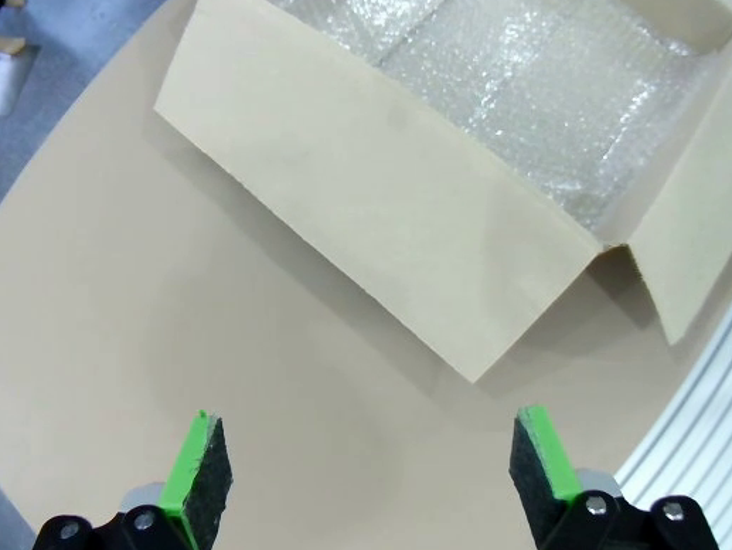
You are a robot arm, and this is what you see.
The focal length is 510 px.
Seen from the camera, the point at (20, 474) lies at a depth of forty centimetres.
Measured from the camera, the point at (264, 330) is forty centimetres away.
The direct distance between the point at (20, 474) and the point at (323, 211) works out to thirty-nine centimetres.
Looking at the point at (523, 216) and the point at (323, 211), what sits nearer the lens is the point at (523, 216).
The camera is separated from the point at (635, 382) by thirty-seven centimetres.
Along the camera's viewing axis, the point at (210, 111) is thirty-eight centimetres out.
